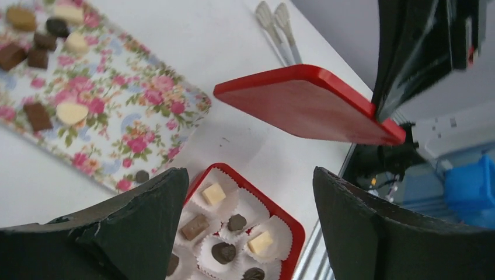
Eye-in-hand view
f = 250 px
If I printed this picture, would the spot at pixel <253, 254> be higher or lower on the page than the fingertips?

Lower.

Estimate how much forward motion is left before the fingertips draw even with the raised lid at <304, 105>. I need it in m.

0.116 metres.

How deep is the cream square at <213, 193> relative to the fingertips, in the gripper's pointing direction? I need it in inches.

4.1 inches.

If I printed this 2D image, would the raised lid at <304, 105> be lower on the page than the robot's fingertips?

No.

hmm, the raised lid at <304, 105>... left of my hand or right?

Right.

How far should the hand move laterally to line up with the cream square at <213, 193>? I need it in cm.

Left by 5.5 centimetres.

